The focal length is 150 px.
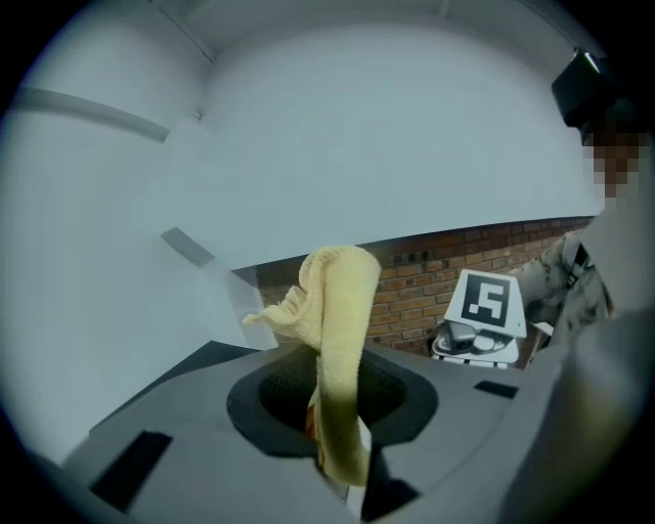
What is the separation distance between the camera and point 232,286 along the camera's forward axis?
64.5 centimetres

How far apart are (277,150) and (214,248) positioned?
0.475 m

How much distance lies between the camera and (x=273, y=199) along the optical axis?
54.5 centimetres

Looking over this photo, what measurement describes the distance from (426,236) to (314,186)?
53.3 cm

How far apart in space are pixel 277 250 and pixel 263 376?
0.554m

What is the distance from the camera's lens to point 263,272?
77.9 cm

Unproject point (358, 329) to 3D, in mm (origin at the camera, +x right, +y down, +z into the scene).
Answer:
(18, 37, 83)

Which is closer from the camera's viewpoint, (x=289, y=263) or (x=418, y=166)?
(x=418, y=166)

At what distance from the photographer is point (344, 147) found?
48.1 cm

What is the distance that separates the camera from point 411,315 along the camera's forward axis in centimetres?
70.0

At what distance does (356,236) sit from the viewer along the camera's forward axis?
0.536 metres

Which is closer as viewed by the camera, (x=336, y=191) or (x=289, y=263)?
(x=336, y=191)

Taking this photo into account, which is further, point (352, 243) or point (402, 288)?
point (402, 288)

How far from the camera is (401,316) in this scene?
70.9cm

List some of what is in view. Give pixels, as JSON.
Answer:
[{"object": "cloth", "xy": [339, 338]}]

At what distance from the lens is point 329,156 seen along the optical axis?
494 millimetres

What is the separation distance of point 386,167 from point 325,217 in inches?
11.17

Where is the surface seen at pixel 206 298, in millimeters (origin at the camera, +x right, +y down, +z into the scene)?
(-572, 167, 615)
